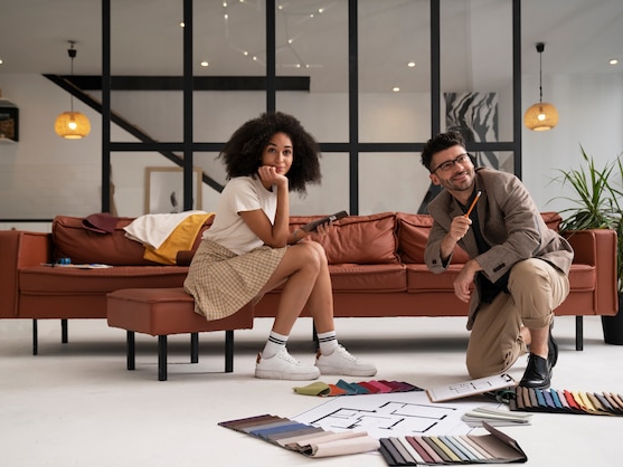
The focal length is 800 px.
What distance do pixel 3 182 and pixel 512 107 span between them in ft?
20.4

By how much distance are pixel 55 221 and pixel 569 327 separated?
3336 millimetres

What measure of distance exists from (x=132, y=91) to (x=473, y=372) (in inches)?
143

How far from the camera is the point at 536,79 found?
8.44 m

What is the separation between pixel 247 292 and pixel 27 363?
4.10 ft

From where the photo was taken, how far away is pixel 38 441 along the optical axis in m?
2.21

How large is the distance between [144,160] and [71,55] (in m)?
2.74

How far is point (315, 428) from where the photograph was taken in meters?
2.27

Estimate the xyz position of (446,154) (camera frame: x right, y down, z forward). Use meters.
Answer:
(0.50, -0.29, 2.95)

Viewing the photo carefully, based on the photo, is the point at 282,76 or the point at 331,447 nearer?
the point at 331,447

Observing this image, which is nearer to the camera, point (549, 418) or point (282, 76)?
point (549, 418)

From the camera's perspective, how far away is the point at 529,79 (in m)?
8.49

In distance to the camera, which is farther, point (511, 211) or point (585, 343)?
point (585, 343)

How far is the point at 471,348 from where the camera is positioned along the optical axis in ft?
10.5

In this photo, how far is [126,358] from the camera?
12.3 feet

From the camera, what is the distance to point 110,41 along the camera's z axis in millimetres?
5793

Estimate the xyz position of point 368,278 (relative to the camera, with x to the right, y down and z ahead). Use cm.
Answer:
(29, 23, 408)

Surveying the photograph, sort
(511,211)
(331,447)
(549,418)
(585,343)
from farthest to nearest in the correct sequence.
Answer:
(585,343)
(511,211)
(549,418)
(331,447)

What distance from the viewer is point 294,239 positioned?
3.46 m

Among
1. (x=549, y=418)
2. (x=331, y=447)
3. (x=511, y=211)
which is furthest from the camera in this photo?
(x=511, y=211)

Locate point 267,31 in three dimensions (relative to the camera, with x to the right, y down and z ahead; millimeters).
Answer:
(-322, -1491, 5879)

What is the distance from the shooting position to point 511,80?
18.8 feet

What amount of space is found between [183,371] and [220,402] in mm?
795
